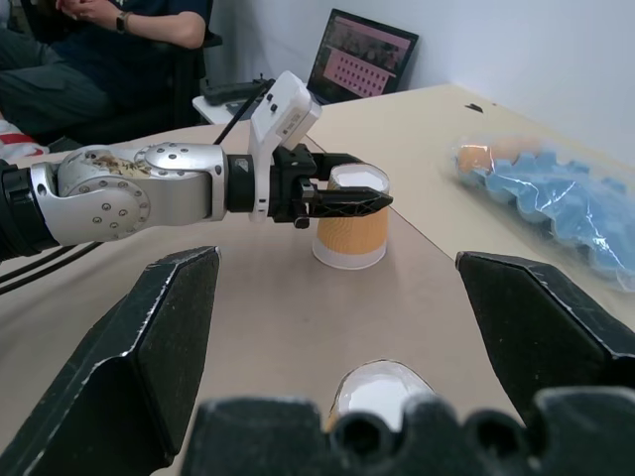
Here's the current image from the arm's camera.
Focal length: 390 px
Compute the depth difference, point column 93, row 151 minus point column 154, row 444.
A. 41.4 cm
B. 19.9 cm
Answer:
B. 19.9 cm
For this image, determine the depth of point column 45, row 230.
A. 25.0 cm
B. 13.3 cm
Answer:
A. 25.0 cm
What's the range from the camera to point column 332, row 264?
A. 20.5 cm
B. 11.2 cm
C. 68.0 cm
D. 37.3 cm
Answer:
D. 37.3 cm
